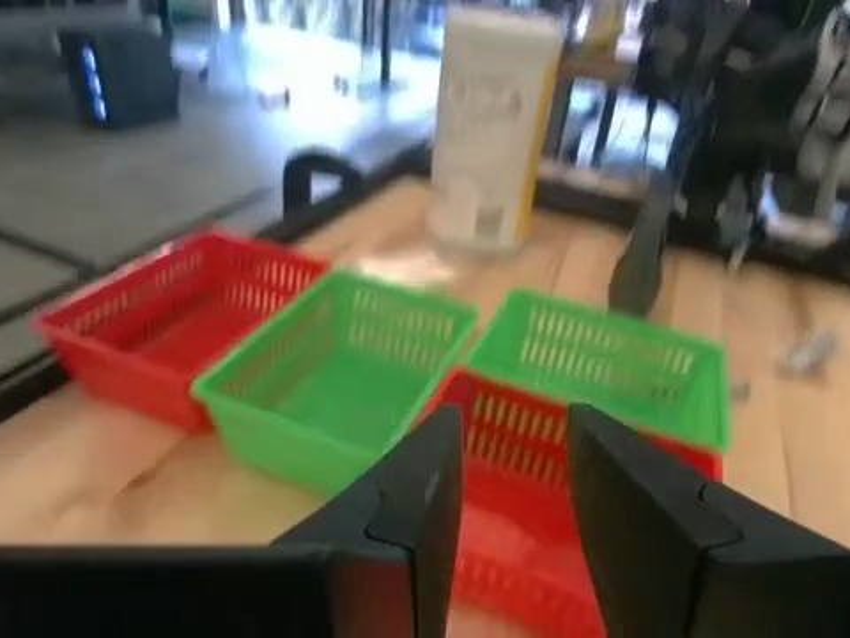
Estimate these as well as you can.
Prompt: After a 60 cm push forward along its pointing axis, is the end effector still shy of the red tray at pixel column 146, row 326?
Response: no

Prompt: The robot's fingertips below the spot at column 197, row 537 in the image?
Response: no

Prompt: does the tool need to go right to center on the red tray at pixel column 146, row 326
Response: no

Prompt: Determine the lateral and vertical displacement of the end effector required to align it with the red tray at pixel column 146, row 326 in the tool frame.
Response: 24.1 cm left, 8.4 cm down

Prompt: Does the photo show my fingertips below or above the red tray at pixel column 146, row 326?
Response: below

